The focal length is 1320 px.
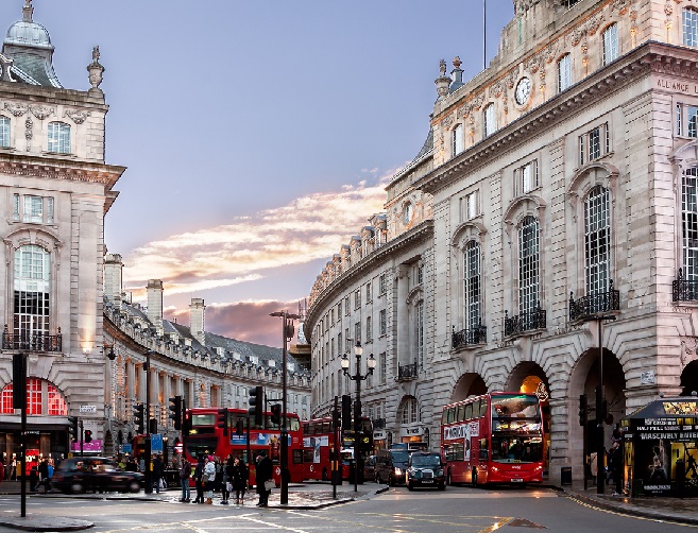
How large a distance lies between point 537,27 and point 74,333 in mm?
30628

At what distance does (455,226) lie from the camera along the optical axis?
240 ft

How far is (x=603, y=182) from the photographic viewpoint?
58517 millimetres

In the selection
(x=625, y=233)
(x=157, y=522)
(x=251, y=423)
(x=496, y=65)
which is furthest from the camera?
(x=496, y=65)

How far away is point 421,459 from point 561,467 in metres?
7.10

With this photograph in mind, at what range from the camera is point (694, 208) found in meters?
56.1

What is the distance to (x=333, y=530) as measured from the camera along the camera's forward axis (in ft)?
87.9

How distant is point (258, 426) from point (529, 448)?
14705 millimetres

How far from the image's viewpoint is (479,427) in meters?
56.7

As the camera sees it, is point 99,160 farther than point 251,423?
Yes

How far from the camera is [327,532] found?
85.4 feet

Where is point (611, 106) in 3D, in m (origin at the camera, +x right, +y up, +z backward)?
(11.40, 6.98, -57.98)

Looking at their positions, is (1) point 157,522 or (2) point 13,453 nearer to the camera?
(1) point 157,522

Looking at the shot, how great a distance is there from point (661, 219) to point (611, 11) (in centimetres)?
1008

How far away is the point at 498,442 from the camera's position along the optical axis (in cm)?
5565

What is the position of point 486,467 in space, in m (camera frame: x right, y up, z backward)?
(5.75, -8.47, -56.93)

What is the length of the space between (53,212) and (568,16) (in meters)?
31.1

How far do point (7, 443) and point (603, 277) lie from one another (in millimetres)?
34429

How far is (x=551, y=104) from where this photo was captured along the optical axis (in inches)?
2408

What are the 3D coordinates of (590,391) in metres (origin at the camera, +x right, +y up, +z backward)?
(11.71, -6.04, -65.82)

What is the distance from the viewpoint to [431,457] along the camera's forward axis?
2265 inches

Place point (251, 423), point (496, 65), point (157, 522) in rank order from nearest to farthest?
point (157, 522) < point (251, 423) < point (496, 65)
